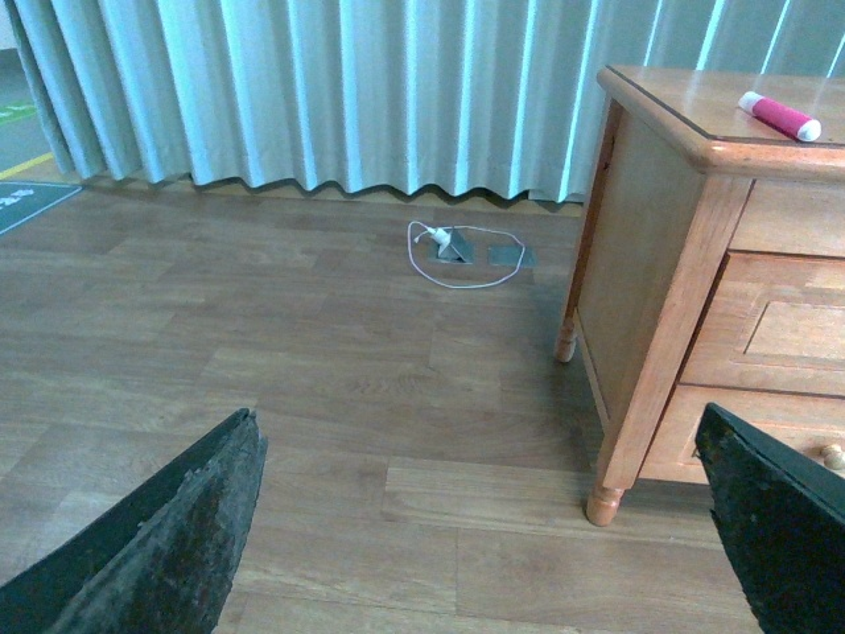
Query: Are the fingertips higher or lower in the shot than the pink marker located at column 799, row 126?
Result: lower
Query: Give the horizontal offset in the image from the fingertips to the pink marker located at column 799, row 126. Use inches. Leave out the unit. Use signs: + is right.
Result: 11
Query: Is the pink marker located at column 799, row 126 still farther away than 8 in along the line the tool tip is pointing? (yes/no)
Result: yes
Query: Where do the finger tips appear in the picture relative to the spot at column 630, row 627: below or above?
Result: above
